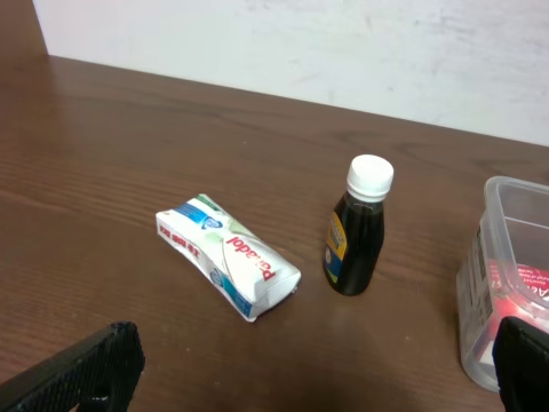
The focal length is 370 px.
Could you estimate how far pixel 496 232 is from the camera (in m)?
0.219

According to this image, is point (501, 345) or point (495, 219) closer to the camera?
point (501, 345)

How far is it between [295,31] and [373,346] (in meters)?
0.456

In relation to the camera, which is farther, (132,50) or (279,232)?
(132,50)

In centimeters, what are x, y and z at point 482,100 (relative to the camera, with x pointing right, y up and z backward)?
(30.8, 15.7, -52.4)

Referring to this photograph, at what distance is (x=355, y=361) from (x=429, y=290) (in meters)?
0.099

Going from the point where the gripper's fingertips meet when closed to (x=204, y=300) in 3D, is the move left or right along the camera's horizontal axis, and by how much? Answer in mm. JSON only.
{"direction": "left", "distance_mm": 61}

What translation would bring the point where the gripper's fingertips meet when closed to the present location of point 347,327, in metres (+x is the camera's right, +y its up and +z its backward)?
(0.047, -0.057, -0.178)

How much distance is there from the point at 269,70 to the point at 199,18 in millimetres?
127

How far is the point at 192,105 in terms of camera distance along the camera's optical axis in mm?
555

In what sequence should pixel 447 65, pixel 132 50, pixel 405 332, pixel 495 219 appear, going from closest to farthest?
pixel 495 219 → pixel 405 332 → pixel 447 65 → pixel 132 50

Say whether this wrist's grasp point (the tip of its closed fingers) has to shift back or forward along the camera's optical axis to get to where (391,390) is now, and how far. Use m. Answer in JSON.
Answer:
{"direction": "forward", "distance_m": 0.142}

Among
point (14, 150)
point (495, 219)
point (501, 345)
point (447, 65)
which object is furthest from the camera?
point (447, 65)

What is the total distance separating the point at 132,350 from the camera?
0.094 m

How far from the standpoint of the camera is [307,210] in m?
0.380

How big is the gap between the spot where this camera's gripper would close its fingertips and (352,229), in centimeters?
17.1

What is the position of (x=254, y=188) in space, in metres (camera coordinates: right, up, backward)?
(-0.021, 0.019, -0.406)

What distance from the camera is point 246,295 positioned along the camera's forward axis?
259 mm

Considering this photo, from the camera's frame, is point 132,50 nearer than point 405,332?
No

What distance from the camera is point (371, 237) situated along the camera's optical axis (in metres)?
0.259

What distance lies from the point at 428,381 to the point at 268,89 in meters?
0.490

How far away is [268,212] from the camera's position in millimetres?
375

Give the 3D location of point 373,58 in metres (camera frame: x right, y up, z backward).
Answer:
(0.146, 0.216, -0.534)

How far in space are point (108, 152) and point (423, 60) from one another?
437 mm

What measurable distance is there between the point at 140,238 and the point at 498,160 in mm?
465

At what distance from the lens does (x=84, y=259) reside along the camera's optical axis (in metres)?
0.315

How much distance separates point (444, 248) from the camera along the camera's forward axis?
0.346m
